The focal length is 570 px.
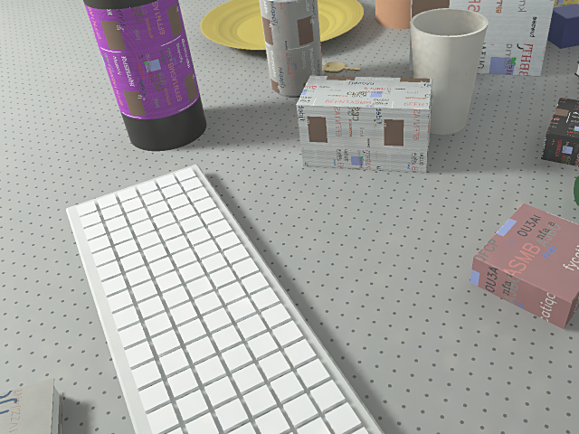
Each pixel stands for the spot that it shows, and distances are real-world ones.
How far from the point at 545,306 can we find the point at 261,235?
0.782ft

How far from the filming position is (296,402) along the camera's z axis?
0.350m

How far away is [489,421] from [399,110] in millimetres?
280

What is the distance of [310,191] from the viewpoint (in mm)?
543

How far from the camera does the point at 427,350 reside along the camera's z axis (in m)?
0.388

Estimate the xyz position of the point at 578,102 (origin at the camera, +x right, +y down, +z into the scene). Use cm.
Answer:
(29.3, -11.6, 55.8)

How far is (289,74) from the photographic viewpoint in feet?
2.198

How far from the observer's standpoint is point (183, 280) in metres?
0.448

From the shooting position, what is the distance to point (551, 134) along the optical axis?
1.713 feet

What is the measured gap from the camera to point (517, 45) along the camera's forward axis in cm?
65.8

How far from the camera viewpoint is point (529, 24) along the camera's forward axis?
0.639 m

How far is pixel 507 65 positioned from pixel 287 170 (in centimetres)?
31.9

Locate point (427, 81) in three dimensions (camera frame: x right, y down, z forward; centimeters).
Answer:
(13.3, -13.1, 54.0)

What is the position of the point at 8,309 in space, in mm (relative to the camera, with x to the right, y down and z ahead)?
(-223, 74, 465)

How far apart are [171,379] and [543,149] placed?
40.0 centimetres

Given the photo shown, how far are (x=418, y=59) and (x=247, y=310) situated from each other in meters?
0.309

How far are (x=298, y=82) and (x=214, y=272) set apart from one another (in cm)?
31.4

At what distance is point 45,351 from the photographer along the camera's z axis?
42.7 centimetres
